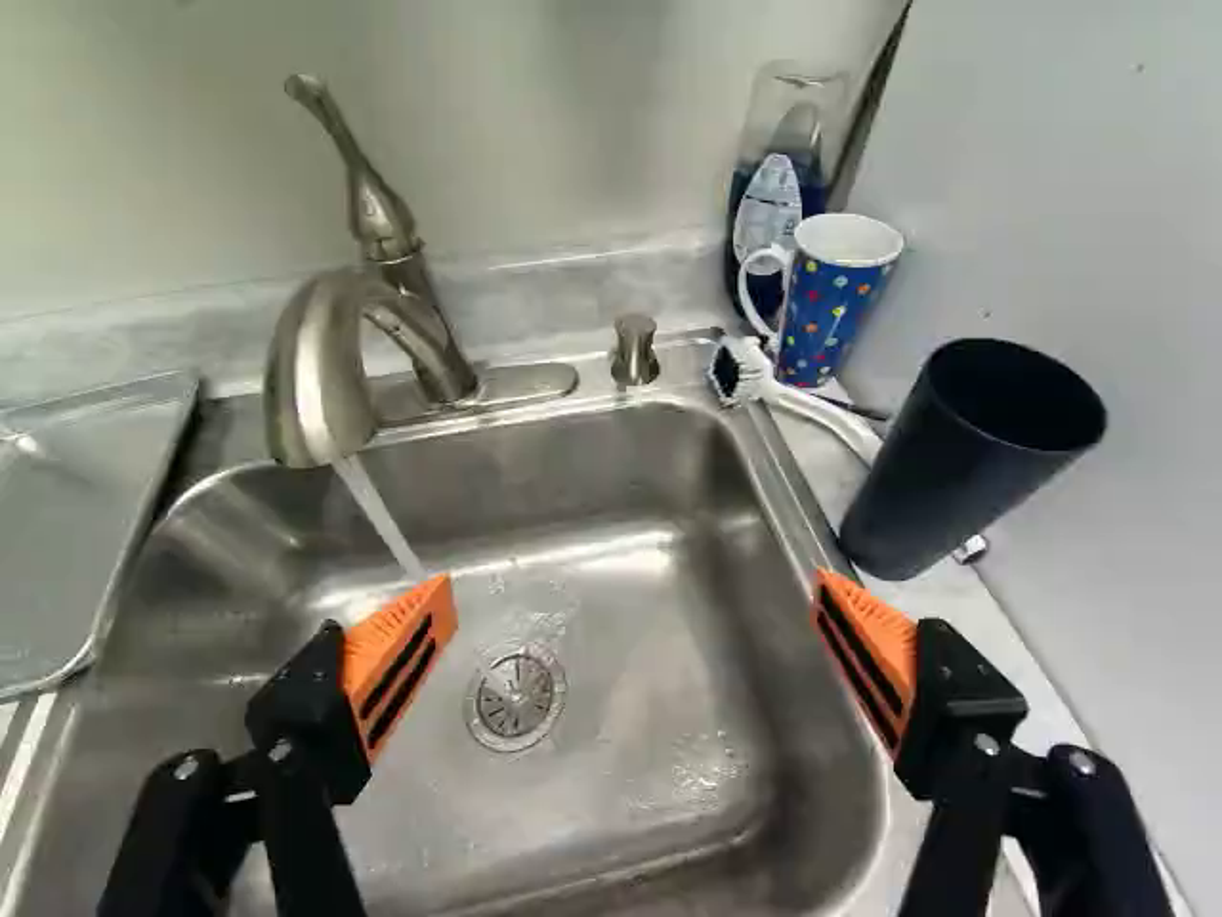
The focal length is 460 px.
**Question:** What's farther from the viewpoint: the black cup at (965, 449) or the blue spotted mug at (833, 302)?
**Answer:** the blue spotted mug

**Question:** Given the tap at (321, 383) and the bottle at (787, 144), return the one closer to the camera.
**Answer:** the tap

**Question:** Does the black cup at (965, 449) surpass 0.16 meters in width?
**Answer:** nope

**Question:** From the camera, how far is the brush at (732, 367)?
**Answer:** 0.440 meters

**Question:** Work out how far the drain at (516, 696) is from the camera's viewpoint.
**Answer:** 0.513 meters

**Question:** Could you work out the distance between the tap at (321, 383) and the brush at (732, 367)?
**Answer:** 0.339 meters

